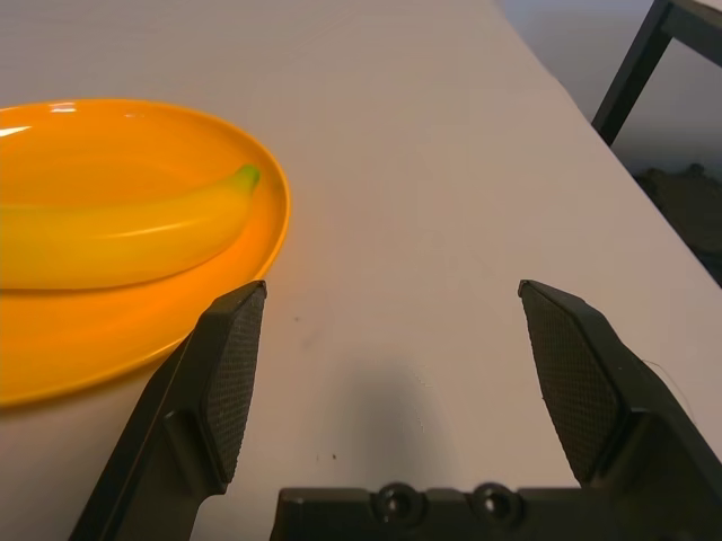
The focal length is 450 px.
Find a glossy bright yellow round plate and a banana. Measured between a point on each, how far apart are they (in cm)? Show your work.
Glossy bright yellow round plate: pixel (73, 151), depth ≈ 24.9 cm
Banana: pixel (111, 245), depth ≈ 17.4 cm
Offset in the image plane ≈ 8.5 cm
Depth offset = 24.9 - 17.4 = 7.5 cm
Distance = √(offset in the image plane² + depth offset²) = √(8.5² + 7.5²) = 11.3 cm
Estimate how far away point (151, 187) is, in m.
0.239
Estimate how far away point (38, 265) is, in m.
0.171
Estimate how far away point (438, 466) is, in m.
0.153
